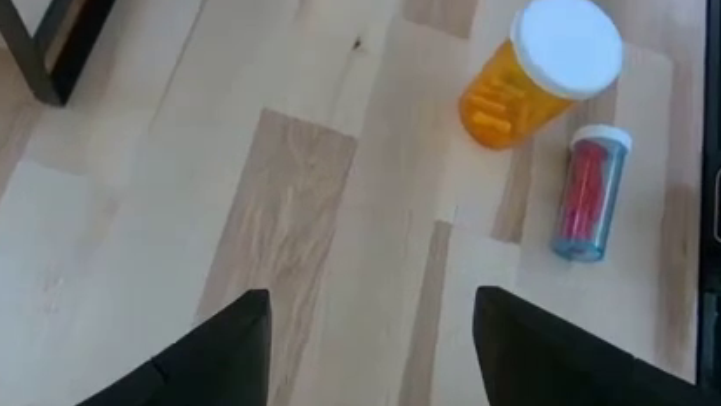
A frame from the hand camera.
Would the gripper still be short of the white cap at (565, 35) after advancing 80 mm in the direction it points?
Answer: yes
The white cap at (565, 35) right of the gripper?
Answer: yes
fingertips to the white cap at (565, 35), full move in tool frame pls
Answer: 86 mm to the right, then 47 mm up, then 138 mm forward
